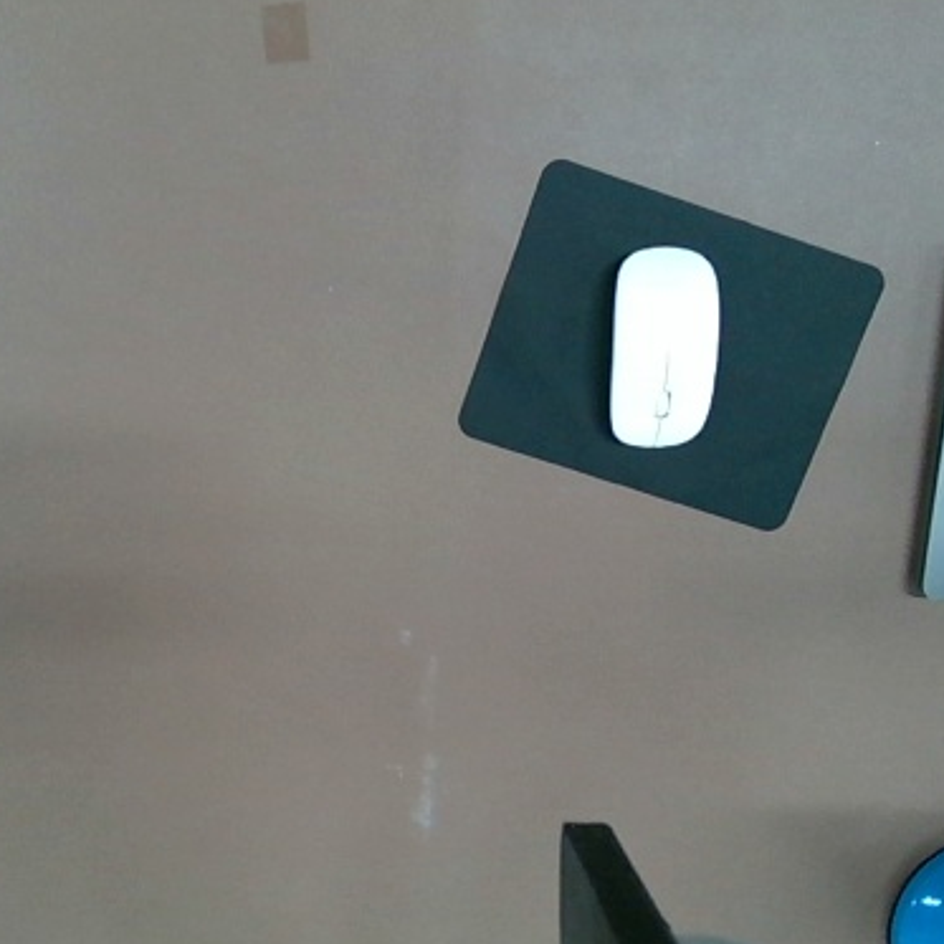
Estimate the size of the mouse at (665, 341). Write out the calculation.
Physical span ~ 11.2 cm
Endpoints: (660, 445), (671, 246)
Span in pixels = sqrt((671 - 660)**2 + (445 - 246)**2) = 199 px
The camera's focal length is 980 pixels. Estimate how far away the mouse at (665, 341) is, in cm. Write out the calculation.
Distance = focal length * physical span / span in pixels = 980 * 11.2 / 199 = 55.2 cm
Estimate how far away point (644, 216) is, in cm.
55.0
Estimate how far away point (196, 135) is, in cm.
54.1
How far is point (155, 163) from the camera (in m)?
0.544
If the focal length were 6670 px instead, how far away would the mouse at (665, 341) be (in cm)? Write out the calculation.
Distance = focal length * physical span / span in pixels = 6670 * 11.2 / 199 = 375.4 cm
